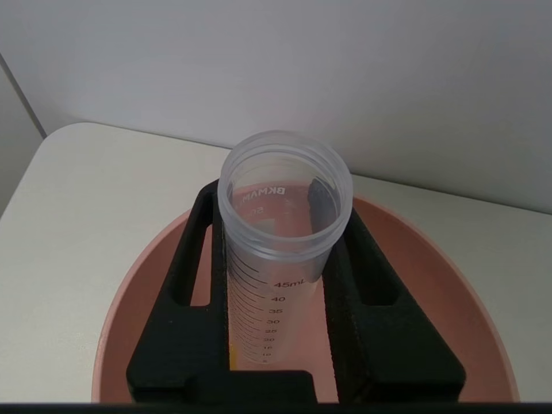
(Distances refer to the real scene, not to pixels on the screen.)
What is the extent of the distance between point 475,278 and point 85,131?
0.277 m

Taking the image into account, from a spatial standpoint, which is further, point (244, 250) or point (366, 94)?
point (366, 94)

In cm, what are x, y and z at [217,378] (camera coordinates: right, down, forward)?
(-1.0, 2.9, 6.3)

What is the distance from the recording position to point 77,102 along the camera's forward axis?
0.229 m

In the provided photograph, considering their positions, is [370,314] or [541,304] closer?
[370,314]

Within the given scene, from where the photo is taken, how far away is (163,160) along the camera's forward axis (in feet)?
0.802

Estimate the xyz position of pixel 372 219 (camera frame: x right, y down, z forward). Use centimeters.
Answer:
(4.4, 0.6, 17.4)

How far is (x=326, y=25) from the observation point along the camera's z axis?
0.557 feet

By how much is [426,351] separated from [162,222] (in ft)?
0.604

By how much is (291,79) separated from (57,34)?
0.126 metres

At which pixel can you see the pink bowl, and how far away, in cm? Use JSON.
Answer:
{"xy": [420, 276], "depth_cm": 17.4}

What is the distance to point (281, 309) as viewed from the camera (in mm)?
117

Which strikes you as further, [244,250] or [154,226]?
[154,226]

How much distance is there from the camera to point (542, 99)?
0.199 metres

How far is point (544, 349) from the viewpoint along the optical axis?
237 millimetres

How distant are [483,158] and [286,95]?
0.131 meters

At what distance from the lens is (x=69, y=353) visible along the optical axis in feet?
0.609

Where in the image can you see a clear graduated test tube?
(284, 230)

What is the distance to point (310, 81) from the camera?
19.9 cm
